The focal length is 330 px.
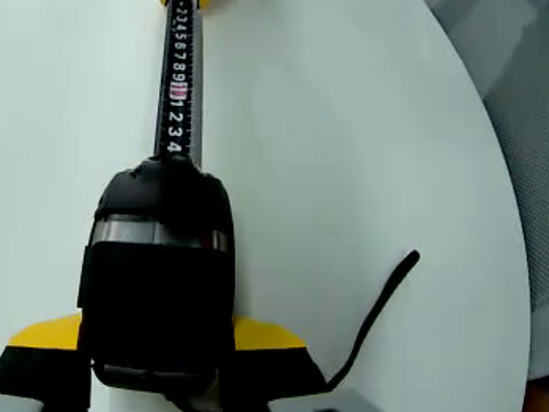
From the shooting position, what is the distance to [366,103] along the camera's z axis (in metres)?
0.243

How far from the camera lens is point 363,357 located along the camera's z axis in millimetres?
174

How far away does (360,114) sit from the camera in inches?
9.32

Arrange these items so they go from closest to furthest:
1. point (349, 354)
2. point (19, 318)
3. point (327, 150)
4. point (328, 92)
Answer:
point (19, 318), point (349, 354), point (327, 150), point (328, 92)

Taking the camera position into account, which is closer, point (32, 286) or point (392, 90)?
point (32, 286)

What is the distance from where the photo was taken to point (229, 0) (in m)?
0.254

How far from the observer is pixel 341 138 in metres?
0.223

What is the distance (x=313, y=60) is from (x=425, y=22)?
20.7 centimetres

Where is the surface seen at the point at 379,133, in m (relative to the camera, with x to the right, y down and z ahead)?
(0.080, -0.050, 0.235)

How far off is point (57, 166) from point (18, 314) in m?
0.091

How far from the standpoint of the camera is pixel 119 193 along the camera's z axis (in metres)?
0.086

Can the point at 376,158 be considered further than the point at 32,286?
Yes

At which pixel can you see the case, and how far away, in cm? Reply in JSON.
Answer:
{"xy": [160, 272], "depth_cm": 8.0}

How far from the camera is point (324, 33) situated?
26.5 centimetres

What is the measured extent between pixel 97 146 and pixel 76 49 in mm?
94

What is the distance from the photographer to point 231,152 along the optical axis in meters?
0.196

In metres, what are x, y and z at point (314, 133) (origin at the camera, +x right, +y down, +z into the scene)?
(0.028, -0.047, 0.218)

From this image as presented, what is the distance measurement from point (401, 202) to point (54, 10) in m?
0.322
